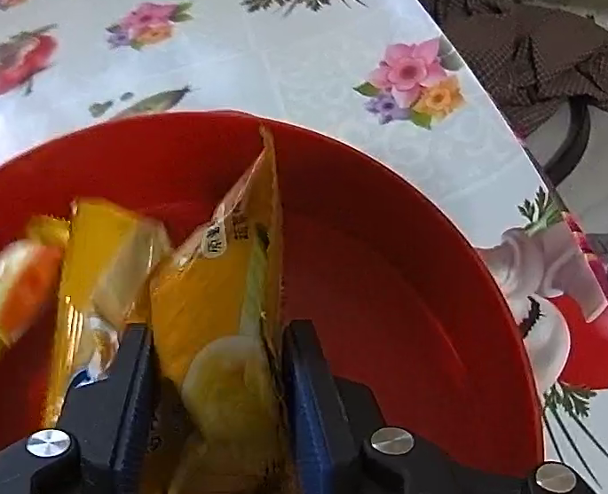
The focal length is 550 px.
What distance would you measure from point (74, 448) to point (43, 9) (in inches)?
13.64

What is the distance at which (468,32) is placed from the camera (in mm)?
506

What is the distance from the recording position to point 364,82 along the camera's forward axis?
0.754ft

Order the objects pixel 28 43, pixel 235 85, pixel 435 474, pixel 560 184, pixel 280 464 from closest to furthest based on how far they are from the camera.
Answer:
pixel 435 474 < pixel 280 464 < pixel 235 85 < pixel 28 43 < pixel 560 184

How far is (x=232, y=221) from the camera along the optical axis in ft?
0.35

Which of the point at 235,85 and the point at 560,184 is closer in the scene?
the point at 235,85

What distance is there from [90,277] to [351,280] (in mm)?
79

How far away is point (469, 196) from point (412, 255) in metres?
0.05

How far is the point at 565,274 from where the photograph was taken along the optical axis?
0.533ft

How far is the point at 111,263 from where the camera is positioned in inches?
4.91

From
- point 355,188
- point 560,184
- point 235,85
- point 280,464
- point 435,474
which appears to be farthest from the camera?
point 560,184

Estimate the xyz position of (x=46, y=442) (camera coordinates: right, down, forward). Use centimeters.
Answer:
(-3.8, 3.1, 7.4)

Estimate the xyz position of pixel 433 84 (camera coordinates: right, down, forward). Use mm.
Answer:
(55, -65, 215)

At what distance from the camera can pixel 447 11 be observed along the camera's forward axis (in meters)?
0.54

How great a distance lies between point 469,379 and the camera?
0.474 feet

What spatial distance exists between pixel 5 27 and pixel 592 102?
1.718 ft

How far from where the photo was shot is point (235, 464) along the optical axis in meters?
0.10

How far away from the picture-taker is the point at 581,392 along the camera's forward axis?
144mm

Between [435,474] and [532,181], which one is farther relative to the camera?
[532,181]

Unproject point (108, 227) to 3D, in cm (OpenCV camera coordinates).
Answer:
(-4.8, -0.4, 12.8)

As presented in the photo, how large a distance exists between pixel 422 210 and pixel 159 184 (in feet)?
0.29

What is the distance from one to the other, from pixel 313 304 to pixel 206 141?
0.06 m

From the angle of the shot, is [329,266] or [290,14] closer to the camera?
[329,266]
